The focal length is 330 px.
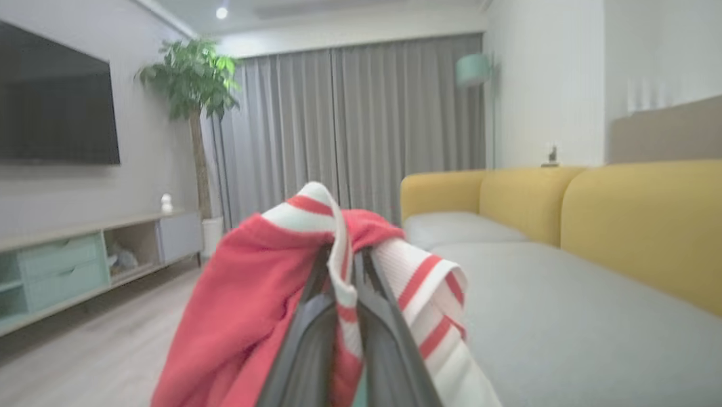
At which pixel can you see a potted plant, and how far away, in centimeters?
(191, 76), 277.2 centimeters

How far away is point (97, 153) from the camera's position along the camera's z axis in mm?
2069

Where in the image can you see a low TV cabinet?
(47, 266)

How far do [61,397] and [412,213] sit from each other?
7.891 ft

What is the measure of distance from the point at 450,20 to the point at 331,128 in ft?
5.322

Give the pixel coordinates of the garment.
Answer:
(237,307)

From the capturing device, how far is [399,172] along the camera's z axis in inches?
145.10

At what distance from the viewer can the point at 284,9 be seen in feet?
11.067

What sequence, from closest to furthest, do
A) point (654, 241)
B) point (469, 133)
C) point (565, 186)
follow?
point (654, 241), point (565, 186), point (469, 133)

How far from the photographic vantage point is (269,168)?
12.306ft

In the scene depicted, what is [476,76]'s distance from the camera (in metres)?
3.007

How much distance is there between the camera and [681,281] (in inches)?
33.12

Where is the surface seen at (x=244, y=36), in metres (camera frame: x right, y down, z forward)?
(-1.256, -1.809, 3.630)

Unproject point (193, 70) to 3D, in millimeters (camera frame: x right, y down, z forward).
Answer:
(-1388, -1105, 2739)

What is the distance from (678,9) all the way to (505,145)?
1.586m

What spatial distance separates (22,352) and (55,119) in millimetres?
1267

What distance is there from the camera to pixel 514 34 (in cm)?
274.5

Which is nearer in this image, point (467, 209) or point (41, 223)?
point (41, 223)

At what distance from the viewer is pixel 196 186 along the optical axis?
3293 mm

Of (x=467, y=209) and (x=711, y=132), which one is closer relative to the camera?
(x=711, y=132)
